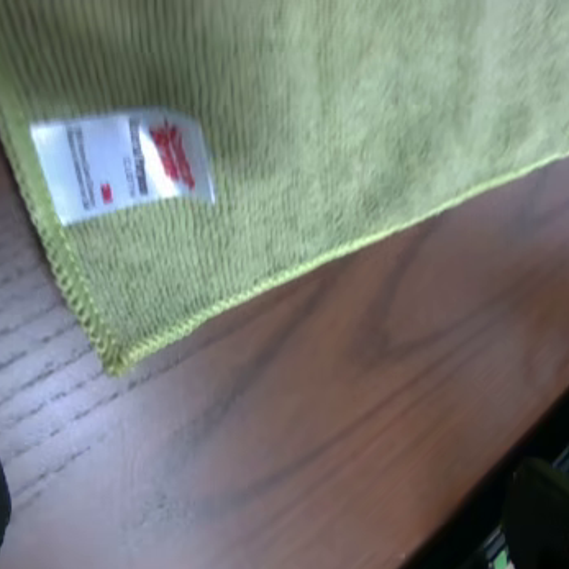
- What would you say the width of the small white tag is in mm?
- approximately 21 mm
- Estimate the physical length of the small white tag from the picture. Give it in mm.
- approximately 39 mm
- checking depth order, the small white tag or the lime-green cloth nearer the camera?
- the small white tag
